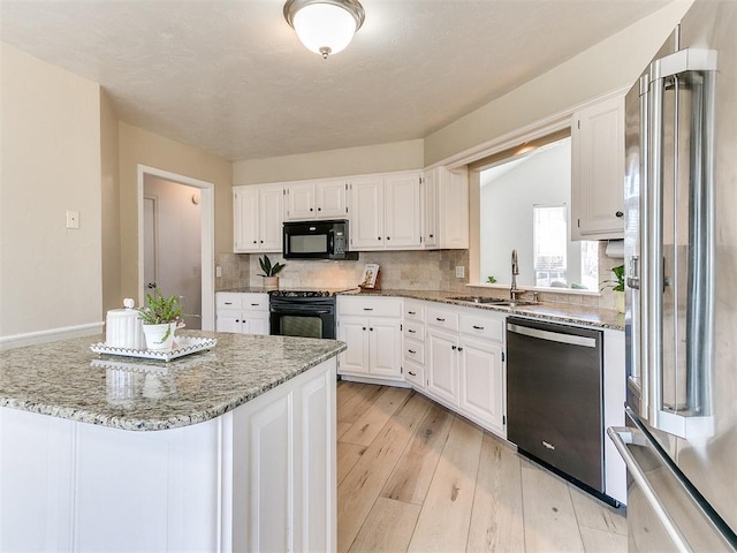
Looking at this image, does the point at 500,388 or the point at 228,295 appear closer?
the point at 500,388

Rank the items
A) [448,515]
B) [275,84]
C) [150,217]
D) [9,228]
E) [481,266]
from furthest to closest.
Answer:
[150,217], [481,266], [275,84], [9,228], [448,515]

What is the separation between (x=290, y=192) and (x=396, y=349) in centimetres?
210

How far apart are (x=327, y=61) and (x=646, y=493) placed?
252 cm

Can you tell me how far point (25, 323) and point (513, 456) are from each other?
2.98 m

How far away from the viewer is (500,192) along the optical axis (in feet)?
17.8

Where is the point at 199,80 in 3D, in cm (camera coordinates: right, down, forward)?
(-113, -131, 259)

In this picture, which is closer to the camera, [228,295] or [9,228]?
[9,228]

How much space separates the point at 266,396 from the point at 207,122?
10.1 ft

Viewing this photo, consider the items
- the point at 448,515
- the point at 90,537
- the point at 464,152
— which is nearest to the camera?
the point at 90,537

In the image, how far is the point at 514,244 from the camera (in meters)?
5.35

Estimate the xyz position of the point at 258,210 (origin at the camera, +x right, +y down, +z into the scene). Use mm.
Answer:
(-1278, -769, 4508)

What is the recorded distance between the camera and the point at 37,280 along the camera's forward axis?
229cm

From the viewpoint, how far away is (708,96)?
2.40 ft

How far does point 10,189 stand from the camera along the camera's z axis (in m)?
2.16

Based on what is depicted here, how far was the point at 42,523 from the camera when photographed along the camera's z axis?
1.08m

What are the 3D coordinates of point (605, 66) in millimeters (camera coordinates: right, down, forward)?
(1311, -1165, 2150)

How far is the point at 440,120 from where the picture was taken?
3.37 metres

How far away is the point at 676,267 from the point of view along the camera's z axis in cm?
82

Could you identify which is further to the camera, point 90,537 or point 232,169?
point 232,169

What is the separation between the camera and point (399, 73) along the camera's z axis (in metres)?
2.52

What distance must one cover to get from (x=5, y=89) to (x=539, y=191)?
5.18m

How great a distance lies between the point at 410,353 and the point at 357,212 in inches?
61.0
